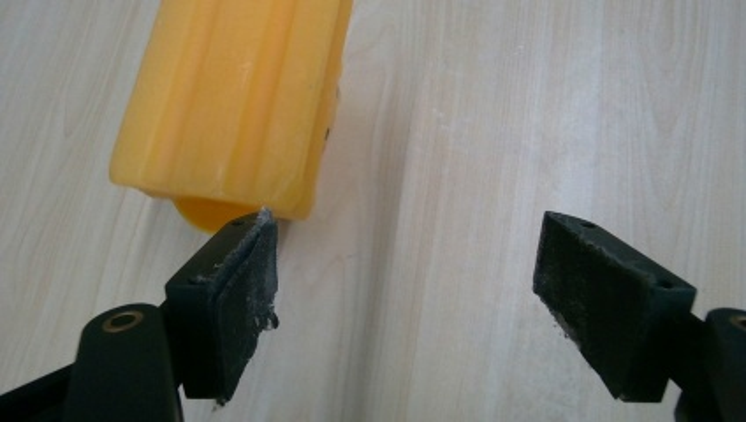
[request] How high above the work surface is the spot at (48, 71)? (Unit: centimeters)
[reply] Its height is 0.0 centimetres.
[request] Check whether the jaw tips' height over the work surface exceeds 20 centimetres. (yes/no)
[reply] No
